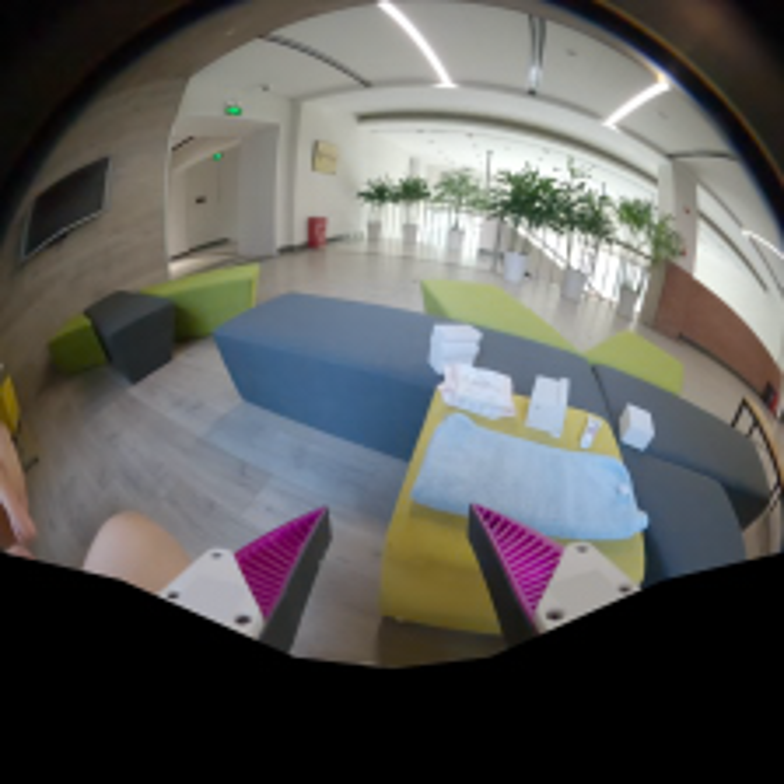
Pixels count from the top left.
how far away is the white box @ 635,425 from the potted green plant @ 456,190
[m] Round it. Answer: Straight line: 6.05 meters.
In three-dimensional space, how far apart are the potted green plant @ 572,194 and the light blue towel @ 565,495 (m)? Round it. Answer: 4.15 meters or so.
